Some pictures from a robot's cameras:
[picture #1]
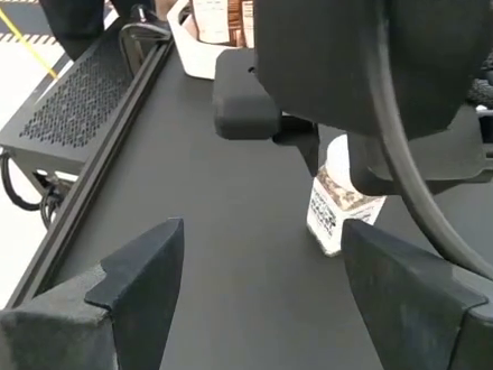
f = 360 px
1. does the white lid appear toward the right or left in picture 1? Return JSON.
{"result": "right"}
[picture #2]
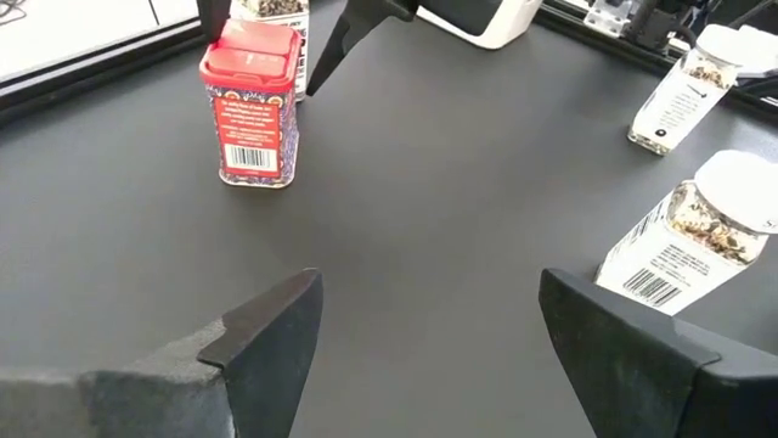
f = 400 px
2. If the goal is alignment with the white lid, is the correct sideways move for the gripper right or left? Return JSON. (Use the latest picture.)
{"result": "right"}
